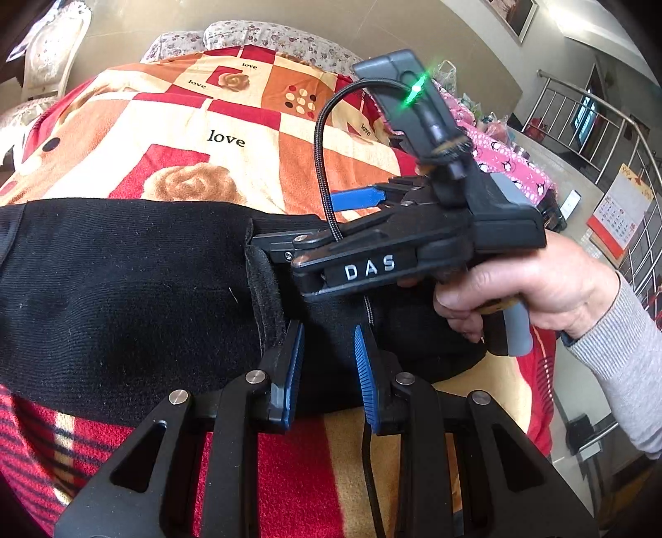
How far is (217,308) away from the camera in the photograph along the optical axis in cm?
11.8

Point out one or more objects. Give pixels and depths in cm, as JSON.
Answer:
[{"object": "black pants", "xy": [124, 289], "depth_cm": 9.1}]

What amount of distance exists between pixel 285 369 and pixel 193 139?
1.067 ft

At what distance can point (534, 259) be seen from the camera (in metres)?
0.093

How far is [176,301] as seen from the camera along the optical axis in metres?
0.105

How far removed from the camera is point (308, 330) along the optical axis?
13.4cm

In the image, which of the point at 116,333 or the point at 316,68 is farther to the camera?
the point at 316,68

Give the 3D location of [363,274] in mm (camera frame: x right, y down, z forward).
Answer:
(16, 2, 110)

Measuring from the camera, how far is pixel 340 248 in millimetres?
111

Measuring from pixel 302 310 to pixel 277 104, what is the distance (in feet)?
2.381

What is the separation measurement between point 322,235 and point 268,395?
0.078 meters

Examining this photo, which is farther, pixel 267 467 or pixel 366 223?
pixel 366 223

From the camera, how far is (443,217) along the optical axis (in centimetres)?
10.3

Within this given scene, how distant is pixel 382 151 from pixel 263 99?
16.77 inches

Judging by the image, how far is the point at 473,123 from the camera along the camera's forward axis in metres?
1.122

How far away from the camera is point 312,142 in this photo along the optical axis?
0.384m

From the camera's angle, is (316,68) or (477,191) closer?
(477,191)

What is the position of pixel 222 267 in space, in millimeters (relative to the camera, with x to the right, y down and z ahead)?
(-60, -1, 136)
